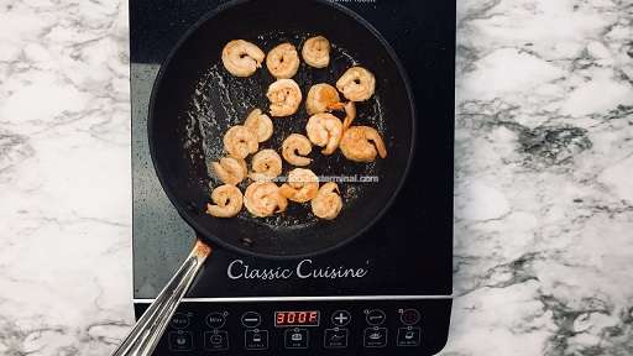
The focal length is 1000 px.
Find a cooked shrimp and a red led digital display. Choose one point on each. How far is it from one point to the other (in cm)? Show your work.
Cooked shrimp: pixel (362, 144), depth ≈ 89.2 cm
Red led digital display: pixel (296, 319), depth ≈ 89.4 cm
Offset in the image plane ≈ 16.7 cm
Depth offset = 89.4 - 89.2 = 0.2 cm
Total distance = √(offset in the image plane² + depth offset²) = √(16.7² + 0.2²) = 16.7 cm
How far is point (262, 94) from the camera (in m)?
0.904
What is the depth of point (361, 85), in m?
0.893
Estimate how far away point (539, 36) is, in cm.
91.4
